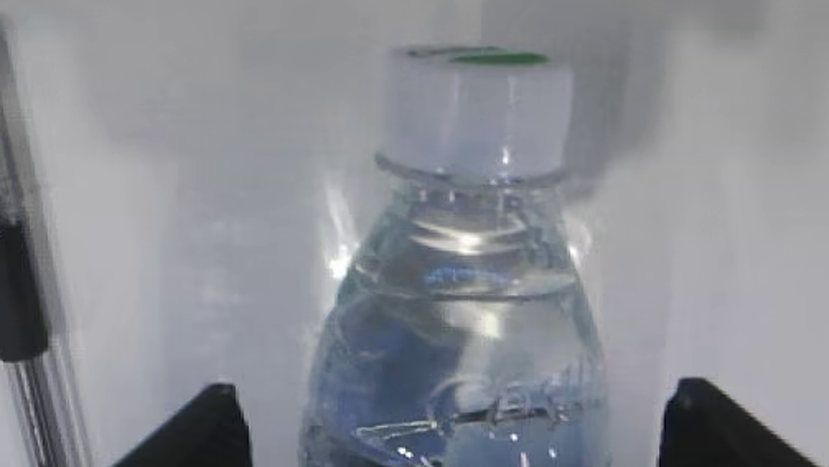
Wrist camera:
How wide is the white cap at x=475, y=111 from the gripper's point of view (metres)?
I'd put it at 0.026 m.

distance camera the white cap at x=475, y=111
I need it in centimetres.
Looks like 16.5 cm.

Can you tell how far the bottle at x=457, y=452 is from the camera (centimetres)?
The bottle at x=457, y=452 sits about 13.3 cm away.

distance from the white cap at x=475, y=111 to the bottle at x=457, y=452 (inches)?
About 2.7 in apart.

